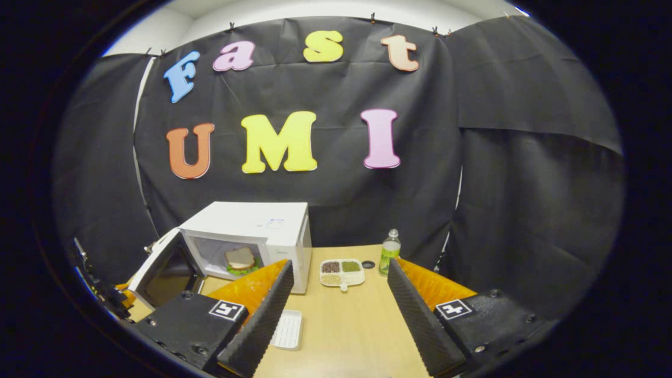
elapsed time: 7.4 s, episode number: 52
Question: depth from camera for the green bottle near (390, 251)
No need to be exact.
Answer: around 58 centimeters

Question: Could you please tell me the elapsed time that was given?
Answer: 7.4 s

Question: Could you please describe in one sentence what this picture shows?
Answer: A wide-angle view from a gripper shows a wooden table with an open white microwave containing a sandwich, a divided tray of food and a green bottle, in front of a black curtain with colourful letters reading "Fast UMI".

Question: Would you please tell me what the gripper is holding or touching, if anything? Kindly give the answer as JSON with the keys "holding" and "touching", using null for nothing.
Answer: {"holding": null, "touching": null}

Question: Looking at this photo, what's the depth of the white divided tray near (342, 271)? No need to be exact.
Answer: around 65 centimeters

